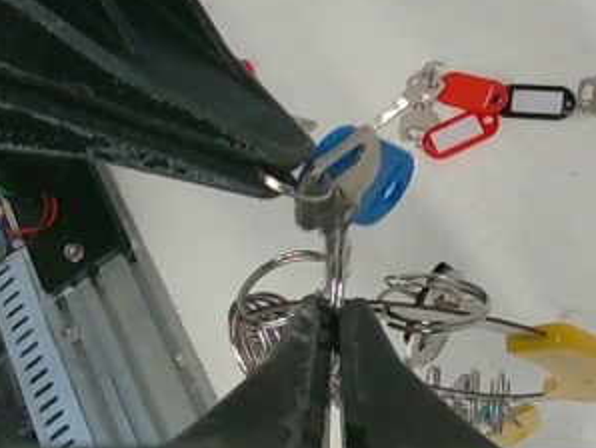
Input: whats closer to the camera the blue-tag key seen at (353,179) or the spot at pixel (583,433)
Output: The blue-tag key seen at (353,179) is in front.
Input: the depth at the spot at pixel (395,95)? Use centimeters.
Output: 49.9 centimeters, roughly.
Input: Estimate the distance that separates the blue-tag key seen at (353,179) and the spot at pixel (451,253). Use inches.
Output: Looks like 12.0 inches.
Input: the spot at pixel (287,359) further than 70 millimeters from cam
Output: Yes.
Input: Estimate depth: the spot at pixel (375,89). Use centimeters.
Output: 50.6 centimeters or so.
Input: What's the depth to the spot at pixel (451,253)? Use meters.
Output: About 0.455 meters.
